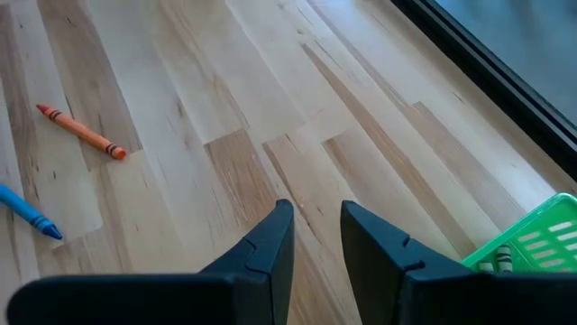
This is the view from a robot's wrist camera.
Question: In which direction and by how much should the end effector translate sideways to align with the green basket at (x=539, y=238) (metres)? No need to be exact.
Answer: Right: 0.17 metres.

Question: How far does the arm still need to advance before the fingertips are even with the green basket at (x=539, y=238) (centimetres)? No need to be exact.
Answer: 8 centimetres.

